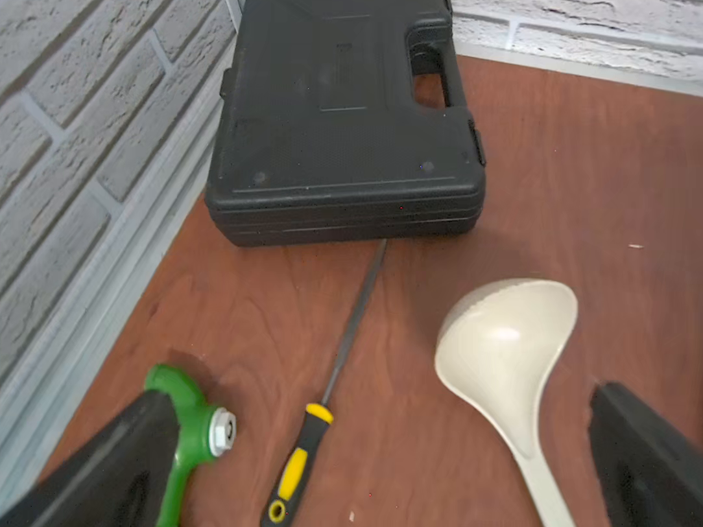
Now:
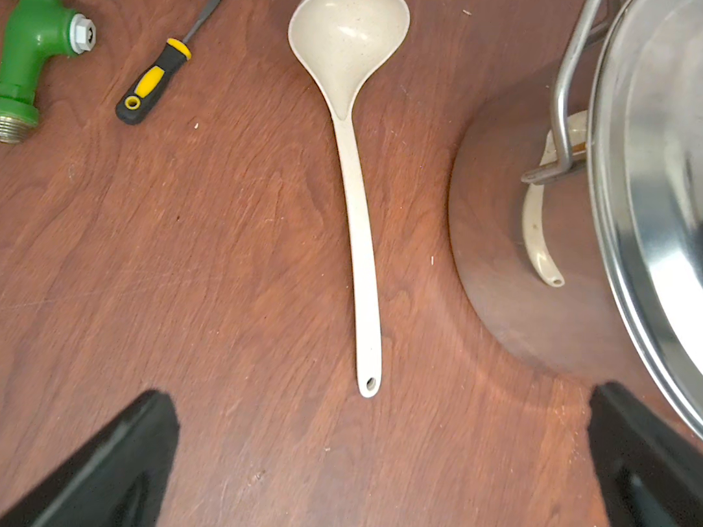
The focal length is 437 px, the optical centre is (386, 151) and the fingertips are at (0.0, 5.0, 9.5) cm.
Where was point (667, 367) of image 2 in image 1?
out of view
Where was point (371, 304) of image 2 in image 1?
out of view
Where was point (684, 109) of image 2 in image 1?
out of view
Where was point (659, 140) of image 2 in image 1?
out of view
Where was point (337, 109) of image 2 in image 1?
[519, 444]
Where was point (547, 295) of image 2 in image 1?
out of view
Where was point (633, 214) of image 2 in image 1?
out of view
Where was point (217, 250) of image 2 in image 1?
out of view
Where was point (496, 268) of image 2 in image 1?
out of view
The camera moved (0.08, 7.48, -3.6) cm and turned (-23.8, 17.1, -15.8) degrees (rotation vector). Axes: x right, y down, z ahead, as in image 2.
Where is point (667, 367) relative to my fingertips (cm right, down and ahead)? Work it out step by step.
Same point in image 1: out of view, so can't triangulate
Depth by eye ~ 19.1 cm
Right of the camera ~ 12.3 cm
Down from the camera ~ 8.8 cm
Offset = (right, down, depth) - fingertips = (12.3, 8.8, 19.1) - (0.0, 5.0, 9.5) = (12.3, 3.8, 9.6) cm
Between the fingers? no
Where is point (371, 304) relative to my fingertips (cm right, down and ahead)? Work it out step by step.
Same point in image 1: out of view, so can't triangulate
Depth by eye ~ 31.2 cm
Right of the camera ~ -1.1 cm
Down from the camera ~ 10.2 cm
Offset = (right, down, depth) - fingertips = (-1.1, 10.2, 31.2) - (0.0, 5.0, 9.5) = (-1.1, 5.2, 21.7) cm
Between the fingers? no
